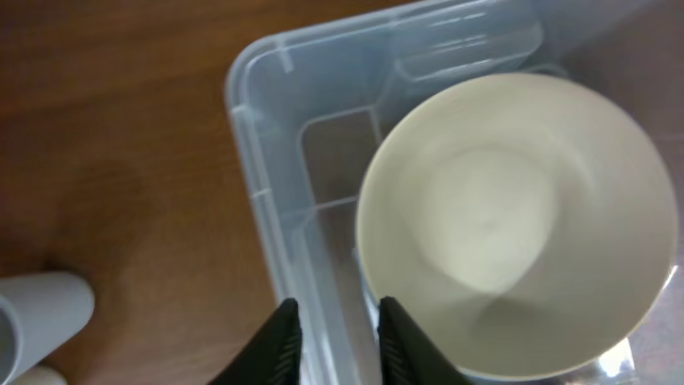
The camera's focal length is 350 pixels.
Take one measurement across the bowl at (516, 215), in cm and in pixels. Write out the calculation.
True span ≈ 20.1 cm
Edge pixels: (401, 120), (638, 323)
Span in pixels = √((638 - 401)² + (323 - 120)²) = 312 px
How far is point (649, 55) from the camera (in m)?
0.305
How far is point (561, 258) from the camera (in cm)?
26.3
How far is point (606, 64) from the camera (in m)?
0.305
